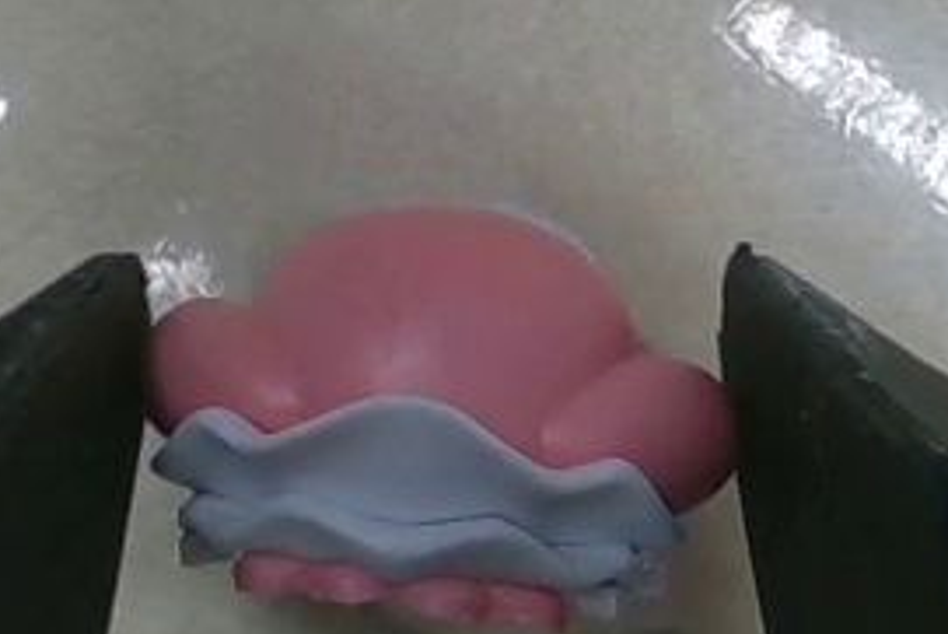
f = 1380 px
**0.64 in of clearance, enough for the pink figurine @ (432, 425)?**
Nope

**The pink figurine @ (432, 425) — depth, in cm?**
Its depth is about 11.6 cm.

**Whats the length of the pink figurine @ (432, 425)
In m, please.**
That's around 0.055 m.

